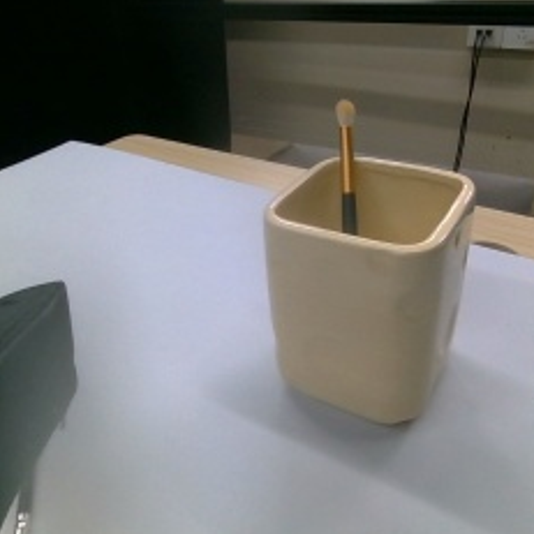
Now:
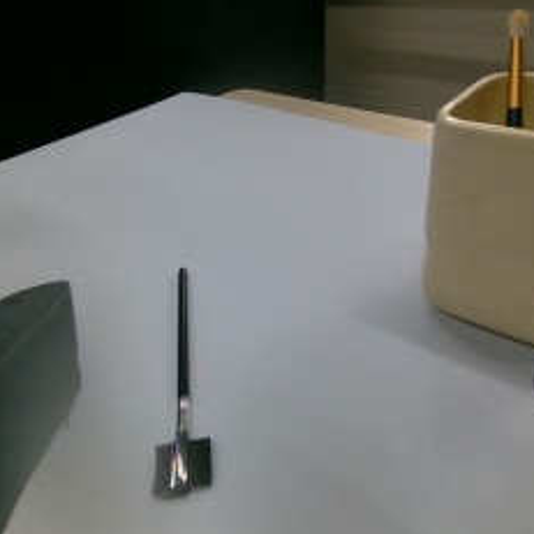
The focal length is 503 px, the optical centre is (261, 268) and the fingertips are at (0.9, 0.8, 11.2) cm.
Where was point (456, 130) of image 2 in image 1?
[280, 230]
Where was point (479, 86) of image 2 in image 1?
[311, 174]
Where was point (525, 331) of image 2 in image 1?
[370, 412]
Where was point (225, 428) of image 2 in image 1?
out of view
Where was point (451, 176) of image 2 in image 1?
[283, 274]
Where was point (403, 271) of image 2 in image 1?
[263, 349]
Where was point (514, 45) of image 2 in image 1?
[343, 133]
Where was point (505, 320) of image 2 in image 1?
[351, 401]
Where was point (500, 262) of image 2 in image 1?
[336, 352]
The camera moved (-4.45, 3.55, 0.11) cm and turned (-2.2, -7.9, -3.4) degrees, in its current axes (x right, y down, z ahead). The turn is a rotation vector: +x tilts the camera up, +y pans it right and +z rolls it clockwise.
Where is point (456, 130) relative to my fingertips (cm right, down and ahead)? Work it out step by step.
Match in image 1: (280, 230)
Lens distortion: small
Without the rotation = (280, 230) rotated by (2.2, 7.9, 3.4) degrees = (353, 213)
Parallax in x = 353 - 456 = -103 px
Pixels from centre = 353 - 261 = 92 px
Depth = (focal length · move right - pixels from centre · move ahead) / parallax = (503 · (-4.45) - 92 · 0.11) / (-103) = (-2238.35 - 10.12) / (-103) = -2248.47 / (-103) = 21.8 cm
Right of the camera = (x - centre x) · depth / focal length = (456 - 261) · 21.8 / 503 = 8.5 cm
Down from the camera = (y - centre y) · depth / focal length = (130 - 268) · 21.8 / 503 = -6.0 cm
From the fingertips = (right, down, depth) - fingertips = (8.5, -6.0, 21.8) - (0.9, 0.8, 11.2) = (7.6, -6.8, 10.6) cm
Between the fingers? no
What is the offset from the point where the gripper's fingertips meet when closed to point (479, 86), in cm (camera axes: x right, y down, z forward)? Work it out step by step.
Match in image 1: (311, 174)
Lens distortion: small
Without the rotation = (311, 174) rotated by (2.2, 7.9, 3.4) degrees = (389, 157)
Parallax in x = 389 - 479 = -90 px
Pixels from centre = 389 - 261 = 128 px
Depth = (focal length · move right - pixels from centre · move ahead) / parallax = (503 · (-4.45) - 128 · 0.11) / (-90) = (-2238.35 - 14.08) / (-90) = -2252.43 / (-90) = 25.0 cm
Right of the camera = (x - centre x) · depth / focal length = (479 - 261) · 25.0 / 503 = 10.8 cm
Down from the camera = (y - centre y) · depth / focal length = (86 - 268) · 25.0 / 503 = -9.0 cm
From the fingertips = (right, down, depth) - fingertips = (10.8, -9.0, 25.0) - (0.9, 0.8, 11.2) = (9.9, -9.8, 13.8) cm
Between the fingers? no
